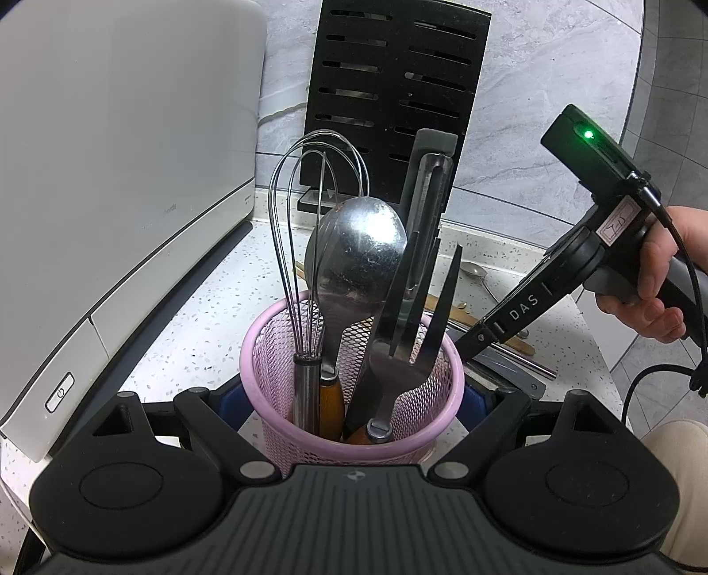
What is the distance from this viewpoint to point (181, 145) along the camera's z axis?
0.225 meters

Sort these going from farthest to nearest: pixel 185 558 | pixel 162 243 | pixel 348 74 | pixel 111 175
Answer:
pixel 348 74 > pixel 162 243 > pixel 111 175 > pixel 185 558

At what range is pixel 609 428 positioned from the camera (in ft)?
0.221

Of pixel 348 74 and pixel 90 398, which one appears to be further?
pixel 348 74

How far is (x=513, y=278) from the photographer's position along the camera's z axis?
1.359 ft

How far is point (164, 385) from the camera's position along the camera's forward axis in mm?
215

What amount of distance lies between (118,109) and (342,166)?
237 mm

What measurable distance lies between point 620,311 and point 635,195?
0.079 meters

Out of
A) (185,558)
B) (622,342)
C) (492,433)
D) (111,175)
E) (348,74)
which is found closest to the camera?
(185,558)

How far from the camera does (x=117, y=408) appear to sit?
0.252 feet

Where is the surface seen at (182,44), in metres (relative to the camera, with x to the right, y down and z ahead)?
(-0.132, -0.193, 0.170)

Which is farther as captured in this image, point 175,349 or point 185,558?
point 175,349

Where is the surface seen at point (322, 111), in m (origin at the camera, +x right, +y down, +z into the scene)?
(-0.036, -0.195, 0.304)

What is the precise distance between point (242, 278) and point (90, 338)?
0.177m

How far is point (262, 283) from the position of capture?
0.328 m

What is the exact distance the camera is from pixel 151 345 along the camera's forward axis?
0.791 feet

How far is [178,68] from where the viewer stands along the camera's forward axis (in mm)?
181

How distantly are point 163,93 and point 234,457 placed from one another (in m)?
0.244

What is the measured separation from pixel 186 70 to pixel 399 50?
0.195 meters

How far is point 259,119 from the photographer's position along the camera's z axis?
36.2 centimetres

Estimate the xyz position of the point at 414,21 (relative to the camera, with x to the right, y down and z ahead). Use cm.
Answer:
(5.4, -26.7, 23.2)

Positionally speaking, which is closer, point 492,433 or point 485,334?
point 492,433

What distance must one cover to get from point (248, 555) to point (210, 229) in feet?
1.087
